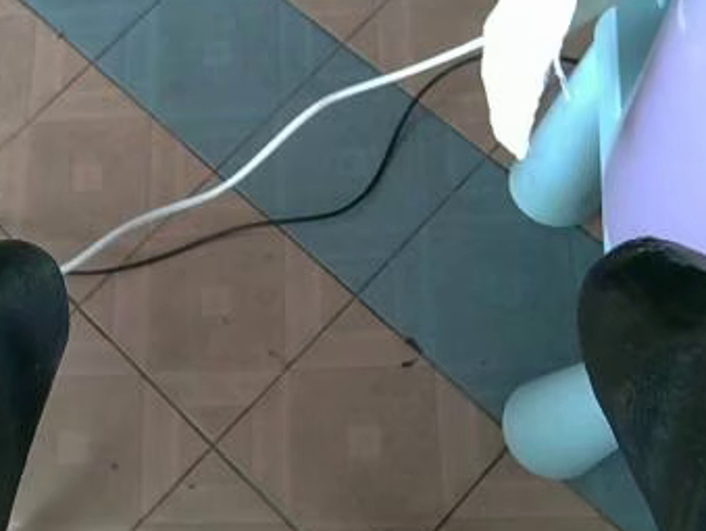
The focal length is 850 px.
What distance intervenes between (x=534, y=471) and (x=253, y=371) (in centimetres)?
27.5

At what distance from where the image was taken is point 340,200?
0.853 metres

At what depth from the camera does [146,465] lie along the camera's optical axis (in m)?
0.796

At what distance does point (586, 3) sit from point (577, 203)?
1.473ft

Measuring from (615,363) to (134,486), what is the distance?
0.761m

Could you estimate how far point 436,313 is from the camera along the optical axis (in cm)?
82.1

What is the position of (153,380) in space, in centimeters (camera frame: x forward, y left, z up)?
(81.9, 19.7, -11.2)

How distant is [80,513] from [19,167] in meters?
0.363

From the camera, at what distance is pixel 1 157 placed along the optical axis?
0.872 metres

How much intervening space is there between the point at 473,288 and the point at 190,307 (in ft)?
0.914

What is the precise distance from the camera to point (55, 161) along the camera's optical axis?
0.871 m

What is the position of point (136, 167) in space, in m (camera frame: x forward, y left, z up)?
(0.869, 0.228, 0.103)

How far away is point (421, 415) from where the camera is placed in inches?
31.60

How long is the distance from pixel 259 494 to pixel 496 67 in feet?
1.700

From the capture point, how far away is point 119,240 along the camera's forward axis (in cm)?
85.3

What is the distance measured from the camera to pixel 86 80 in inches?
35.12

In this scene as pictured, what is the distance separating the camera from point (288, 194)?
0.857m

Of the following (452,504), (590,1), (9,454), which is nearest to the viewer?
(9,454)

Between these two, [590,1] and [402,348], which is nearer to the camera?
[590,1]

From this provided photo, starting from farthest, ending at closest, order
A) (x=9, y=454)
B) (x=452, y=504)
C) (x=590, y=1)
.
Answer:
(x=452, y=504) → (x=590, y=1) → (x=9, y=454)

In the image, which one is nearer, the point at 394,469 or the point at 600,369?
the point at 600,369

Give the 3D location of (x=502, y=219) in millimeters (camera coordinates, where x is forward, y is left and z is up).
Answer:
(840, -145, 45)

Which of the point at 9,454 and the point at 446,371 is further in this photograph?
the point at 446,371
